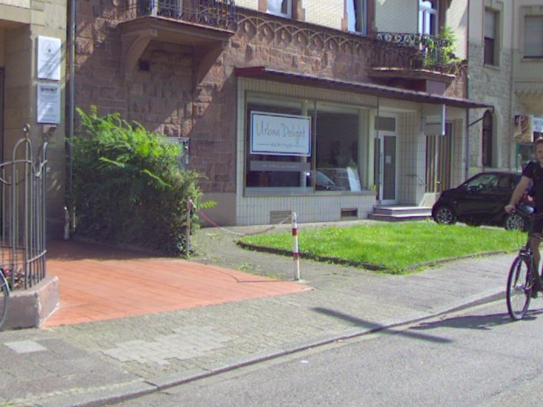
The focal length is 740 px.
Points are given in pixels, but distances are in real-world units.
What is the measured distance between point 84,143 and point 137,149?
152 centimetres

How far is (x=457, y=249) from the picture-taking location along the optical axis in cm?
1328

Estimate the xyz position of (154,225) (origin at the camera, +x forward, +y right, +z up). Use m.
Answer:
(12.10, -1.95, -0.36)

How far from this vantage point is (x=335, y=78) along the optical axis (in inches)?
741

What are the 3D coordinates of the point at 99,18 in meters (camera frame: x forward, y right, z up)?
(14.21, -3.41, 3.55)

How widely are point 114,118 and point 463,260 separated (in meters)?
6.97

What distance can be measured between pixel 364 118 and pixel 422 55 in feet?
7.92

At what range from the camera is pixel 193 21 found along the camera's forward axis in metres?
14.8

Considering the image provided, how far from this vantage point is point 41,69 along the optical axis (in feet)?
42.5

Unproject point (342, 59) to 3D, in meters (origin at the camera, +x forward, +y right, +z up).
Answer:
(20.58, 1.87, 3.77)

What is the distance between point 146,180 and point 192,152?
4435mm

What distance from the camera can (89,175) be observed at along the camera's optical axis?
13104 millimetres

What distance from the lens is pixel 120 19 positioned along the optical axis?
14.6 metres

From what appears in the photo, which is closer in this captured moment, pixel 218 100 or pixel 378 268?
pixel 378 268

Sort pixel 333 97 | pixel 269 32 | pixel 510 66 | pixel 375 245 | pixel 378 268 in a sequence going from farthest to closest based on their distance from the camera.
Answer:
1. pixel 510 66
2. pixel 333 97
3. pixel 269 32
4. pixel 375 245
5. pixel 378 268

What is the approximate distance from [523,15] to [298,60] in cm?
1306

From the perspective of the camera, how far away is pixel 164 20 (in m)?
14.3

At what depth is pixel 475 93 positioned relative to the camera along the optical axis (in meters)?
26.5

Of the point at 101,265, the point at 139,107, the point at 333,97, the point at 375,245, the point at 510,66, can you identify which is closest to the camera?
the point at 101,265

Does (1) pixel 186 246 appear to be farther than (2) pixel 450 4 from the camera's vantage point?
No

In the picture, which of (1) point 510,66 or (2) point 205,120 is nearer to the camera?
(2) point 205,120

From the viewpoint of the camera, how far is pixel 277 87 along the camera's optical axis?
18455 millimetres

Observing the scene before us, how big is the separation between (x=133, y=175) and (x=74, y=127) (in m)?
2.30
